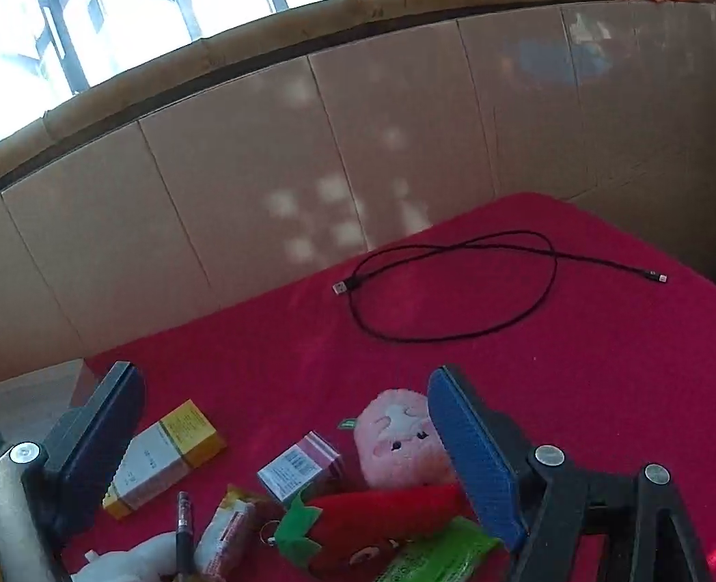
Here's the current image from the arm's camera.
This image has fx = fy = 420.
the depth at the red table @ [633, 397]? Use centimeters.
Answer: Around 25.1 cm.
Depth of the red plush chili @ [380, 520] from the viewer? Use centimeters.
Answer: Around 19.9 cm.
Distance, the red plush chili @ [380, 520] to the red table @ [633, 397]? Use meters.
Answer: Around 0.199 m.
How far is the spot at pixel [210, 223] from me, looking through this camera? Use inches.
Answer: Around 17.9 in.
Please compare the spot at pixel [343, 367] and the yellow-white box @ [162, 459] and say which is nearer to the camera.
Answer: The yellow-white box @ [162, 459].
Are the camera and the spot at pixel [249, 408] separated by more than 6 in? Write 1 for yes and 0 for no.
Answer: 1
